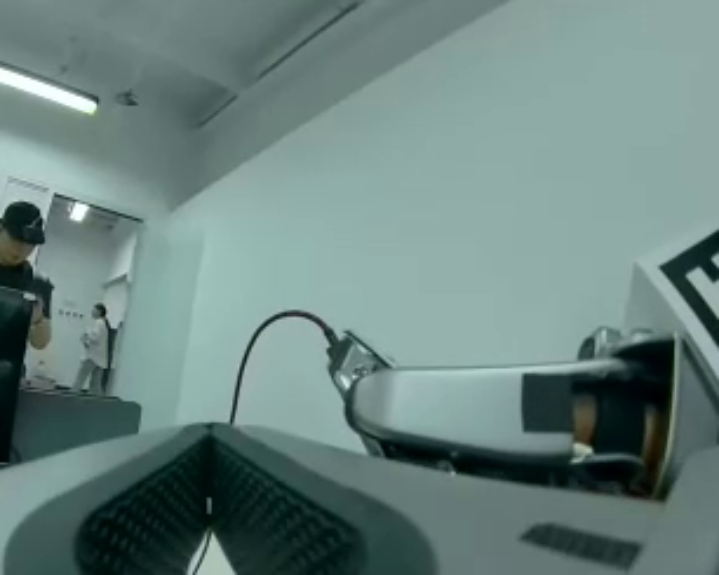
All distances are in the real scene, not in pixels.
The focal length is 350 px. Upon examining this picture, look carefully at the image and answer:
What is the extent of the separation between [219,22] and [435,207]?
223.5 cm

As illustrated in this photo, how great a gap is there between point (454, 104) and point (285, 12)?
1.719 meters

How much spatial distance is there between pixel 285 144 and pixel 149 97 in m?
2.065

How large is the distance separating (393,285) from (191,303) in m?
1.611

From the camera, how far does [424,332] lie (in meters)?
1.335

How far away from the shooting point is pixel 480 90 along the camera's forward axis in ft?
4.339

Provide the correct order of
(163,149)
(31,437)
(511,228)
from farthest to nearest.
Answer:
(163,149), (511,228), (31,437)

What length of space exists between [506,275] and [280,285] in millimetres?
1073

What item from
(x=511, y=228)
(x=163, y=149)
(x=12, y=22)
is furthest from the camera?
(x=163, y=149)

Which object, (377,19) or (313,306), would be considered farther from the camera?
(377,19)

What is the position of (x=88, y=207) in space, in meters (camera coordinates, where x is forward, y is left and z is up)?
(2.514, 2.412, 0.730)

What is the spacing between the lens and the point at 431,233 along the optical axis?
4.537 ft

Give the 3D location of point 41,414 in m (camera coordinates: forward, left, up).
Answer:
(0.546, 0.660, -0.311)

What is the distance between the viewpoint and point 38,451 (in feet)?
1.749

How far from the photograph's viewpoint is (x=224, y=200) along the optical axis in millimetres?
2342

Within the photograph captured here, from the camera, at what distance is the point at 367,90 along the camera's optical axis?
1.680 metres

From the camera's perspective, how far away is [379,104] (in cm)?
162.0

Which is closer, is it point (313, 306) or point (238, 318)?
point (313, 306)

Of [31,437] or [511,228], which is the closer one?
[31,437]

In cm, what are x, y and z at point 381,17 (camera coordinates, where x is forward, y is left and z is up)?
(196.8, -26.5, 165.2)

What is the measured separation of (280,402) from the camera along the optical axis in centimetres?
166.4

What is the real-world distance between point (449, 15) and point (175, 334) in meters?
2.730

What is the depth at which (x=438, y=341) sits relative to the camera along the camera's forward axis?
129.8cm
